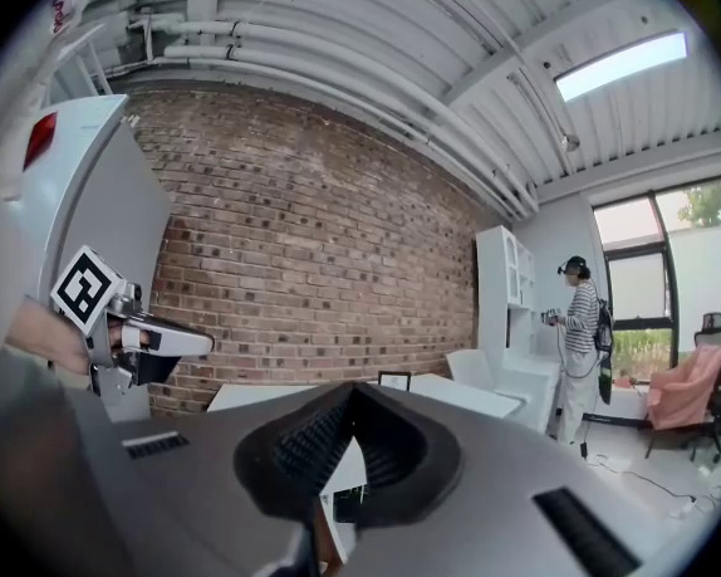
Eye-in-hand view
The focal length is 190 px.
The camera depth at pixel (x=187, y=298) is 0.65 metres.
Along the camera's viewing axis, pixel (x=376, y=318) is 1.06 metres out.
From the lens, pixel (x=210, y=205) is about 0.71 metres away.
Measured from the camera, pixel (x=508, y=224) sits behind pixel (x=461, y=248) by 0.71 metres.
Of pixel (x=467, y=358) and pixel (x=433, y=187), the shallower in depth is pixel (x=467, y=358).
